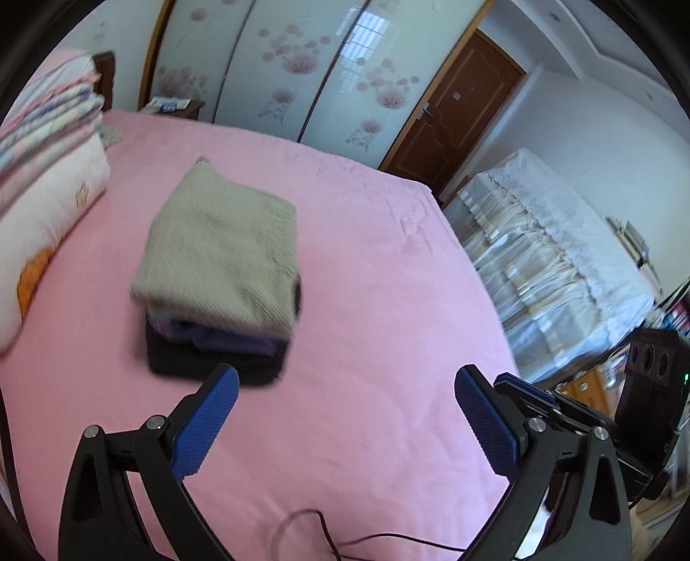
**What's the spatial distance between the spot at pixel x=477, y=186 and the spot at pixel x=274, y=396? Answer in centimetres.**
198.1cm

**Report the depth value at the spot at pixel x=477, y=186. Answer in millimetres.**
1721mm

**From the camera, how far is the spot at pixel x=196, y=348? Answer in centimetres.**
38.9cm

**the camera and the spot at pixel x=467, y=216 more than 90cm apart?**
yes

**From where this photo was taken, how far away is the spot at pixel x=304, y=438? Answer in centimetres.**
43.5cm

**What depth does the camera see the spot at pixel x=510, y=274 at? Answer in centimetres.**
133.3cm

